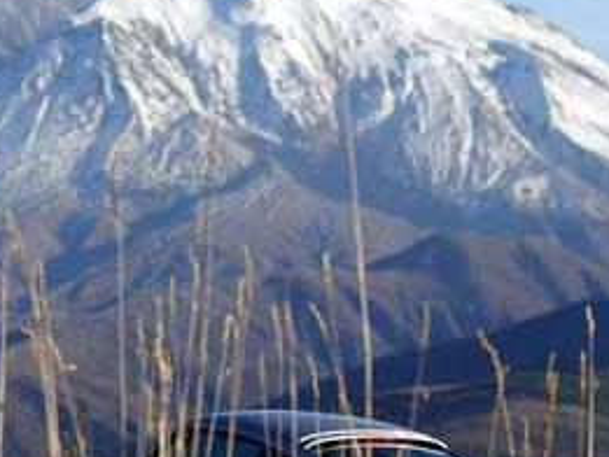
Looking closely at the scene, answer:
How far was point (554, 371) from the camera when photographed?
5.38 meters

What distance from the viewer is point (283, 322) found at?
5514mm

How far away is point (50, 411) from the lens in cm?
595

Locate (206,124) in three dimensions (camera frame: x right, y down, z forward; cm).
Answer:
(-24, -26, 628)

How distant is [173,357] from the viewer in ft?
18.8

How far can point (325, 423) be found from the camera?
41.8 ft

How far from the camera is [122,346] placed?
21.2ft

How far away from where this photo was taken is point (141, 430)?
6.45m

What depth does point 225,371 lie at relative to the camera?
651 centimetres

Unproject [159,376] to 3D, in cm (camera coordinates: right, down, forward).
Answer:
(-33, 34, 581)

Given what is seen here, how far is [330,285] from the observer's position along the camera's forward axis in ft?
17.6
